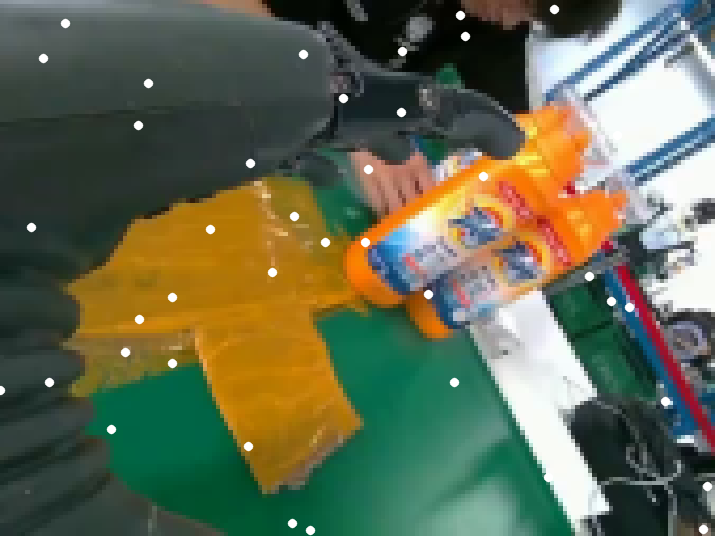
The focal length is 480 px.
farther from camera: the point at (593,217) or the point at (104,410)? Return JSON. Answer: {"result": "point at (593,217)"}
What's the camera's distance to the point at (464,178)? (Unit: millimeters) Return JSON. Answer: {"result_mm": 462}
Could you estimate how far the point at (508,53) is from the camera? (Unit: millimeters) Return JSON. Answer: {"result_mm": 987}
